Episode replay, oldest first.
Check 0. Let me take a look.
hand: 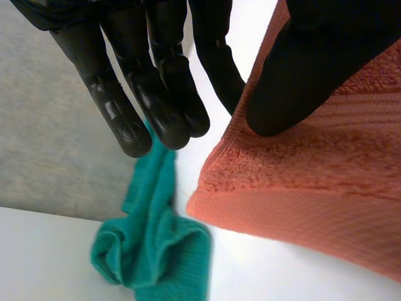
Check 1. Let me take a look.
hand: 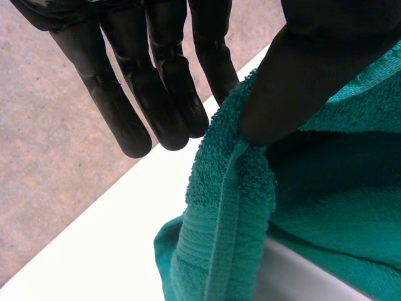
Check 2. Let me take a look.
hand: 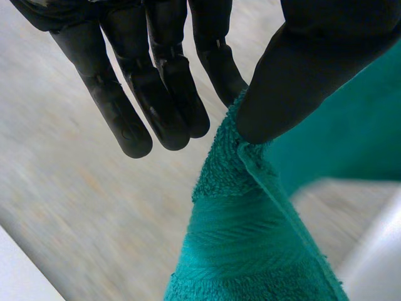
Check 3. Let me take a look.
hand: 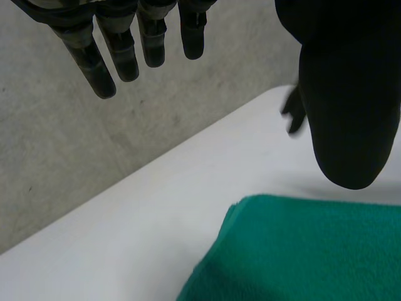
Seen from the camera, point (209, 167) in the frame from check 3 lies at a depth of 536 mm.
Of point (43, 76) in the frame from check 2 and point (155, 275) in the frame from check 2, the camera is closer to point (155, 275) in the frame from check 2.
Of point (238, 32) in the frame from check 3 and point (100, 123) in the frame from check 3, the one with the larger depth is point (238, 32) in the frame from check 3.
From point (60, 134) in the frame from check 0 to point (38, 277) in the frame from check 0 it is 282 mm.
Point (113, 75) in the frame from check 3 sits 646 mm from the camera.
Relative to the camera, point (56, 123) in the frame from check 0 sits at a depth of 518 mm.
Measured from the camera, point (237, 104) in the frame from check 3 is 892 mm away.
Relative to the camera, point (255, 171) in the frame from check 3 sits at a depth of 446 mm.
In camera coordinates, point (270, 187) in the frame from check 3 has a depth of 388 mm.
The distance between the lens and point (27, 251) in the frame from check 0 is 420 mm.
